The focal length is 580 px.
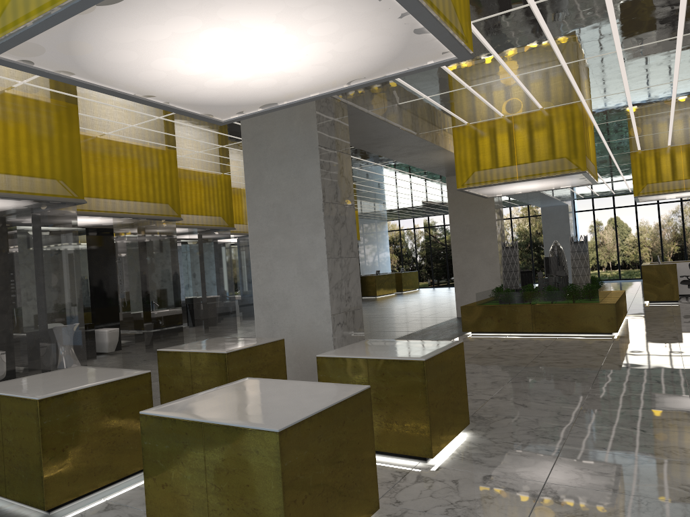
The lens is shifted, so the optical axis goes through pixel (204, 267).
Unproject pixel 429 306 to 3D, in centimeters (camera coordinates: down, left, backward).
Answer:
(191, -1086, -2785)

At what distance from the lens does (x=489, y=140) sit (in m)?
15.6

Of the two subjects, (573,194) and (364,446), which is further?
(573,194)

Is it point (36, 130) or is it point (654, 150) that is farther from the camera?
point (654, 150)

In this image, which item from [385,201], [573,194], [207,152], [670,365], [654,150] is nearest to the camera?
[670,365]

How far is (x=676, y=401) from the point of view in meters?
8.03

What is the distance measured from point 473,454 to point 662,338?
1065 centimetres

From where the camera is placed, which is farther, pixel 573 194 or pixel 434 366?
pixel 573 194

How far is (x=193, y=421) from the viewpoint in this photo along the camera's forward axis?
4.20 m

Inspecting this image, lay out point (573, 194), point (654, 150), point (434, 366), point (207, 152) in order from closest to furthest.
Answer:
point (434, 366) → point (207, 152) → point (654, 150) → point (573, 194)

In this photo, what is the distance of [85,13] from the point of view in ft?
13.7

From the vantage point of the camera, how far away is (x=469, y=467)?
19.8 feet

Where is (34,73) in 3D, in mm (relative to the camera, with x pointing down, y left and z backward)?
(-1757, 1540, -5215)

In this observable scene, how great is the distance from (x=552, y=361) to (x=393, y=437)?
23.6 ft

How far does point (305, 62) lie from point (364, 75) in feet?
2.75

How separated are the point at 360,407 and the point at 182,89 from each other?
3.59m

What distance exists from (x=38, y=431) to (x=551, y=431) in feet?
19.9

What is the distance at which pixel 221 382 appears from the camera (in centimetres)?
779

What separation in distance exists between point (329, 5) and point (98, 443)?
4.58 meters

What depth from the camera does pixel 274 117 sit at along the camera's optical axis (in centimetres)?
1069

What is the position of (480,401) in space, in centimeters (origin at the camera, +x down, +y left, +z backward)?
(205, -418, -877)

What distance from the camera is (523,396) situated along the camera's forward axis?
29.1ft

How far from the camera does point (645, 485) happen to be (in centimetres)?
528
